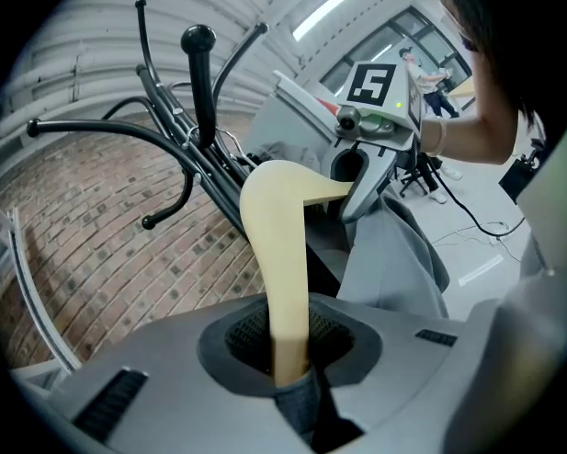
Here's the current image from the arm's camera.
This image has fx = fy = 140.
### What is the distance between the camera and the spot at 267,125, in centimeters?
35.3 cm

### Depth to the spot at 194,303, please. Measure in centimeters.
42.5 cm

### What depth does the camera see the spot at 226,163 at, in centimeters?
14.3 cm

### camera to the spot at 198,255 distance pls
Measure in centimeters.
52.4 cm

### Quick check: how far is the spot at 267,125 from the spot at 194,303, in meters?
0.653 m

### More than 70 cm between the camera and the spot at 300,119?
No

